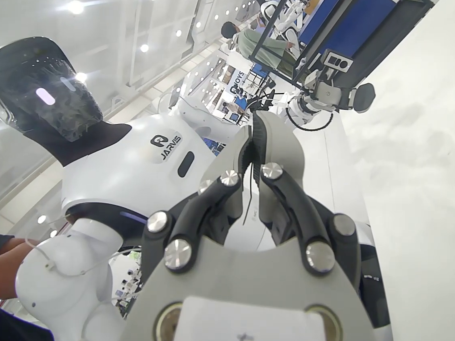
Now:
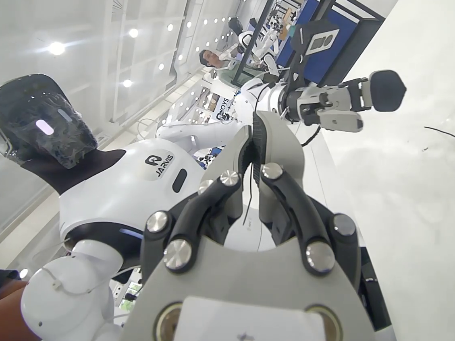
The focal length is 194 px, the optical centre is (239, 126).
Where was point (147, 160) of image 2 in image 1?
[152, 141]
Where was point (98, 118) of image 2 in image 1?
[115, 81]
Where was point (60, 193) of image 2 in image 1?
[63, 164]
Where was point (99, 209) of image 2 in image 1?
[100, 189]
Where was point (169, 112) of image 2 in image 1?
[183, 81]
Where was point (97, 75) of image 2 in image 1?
[114, 38]
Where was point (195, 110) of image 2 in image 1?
[210, 81]
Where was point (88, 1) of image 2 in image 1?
out of view
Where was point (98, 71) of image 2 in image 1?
[115, 34]
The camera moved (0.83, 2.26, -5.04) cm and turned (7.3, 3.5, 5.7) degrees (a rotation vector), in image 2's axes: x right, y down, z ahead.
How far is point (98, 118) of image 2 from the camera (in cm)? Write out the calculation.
In image 1: (115, 81)
Lens distortion: small
Corrected for the turn = (115, 81) rotated by (-7.3, -3.5, -5.7) degrees = (97, 118)
Disparity in x = 97 - 98 = -1 px, too small to triangulate
Estimated depth ≈ 456.5 cm
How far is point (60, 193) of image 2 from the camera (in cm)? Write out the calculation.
In image 1: (63, 164)
Lens distortion: too large to triangulate
Estimated depth ≈ 42.5 cm
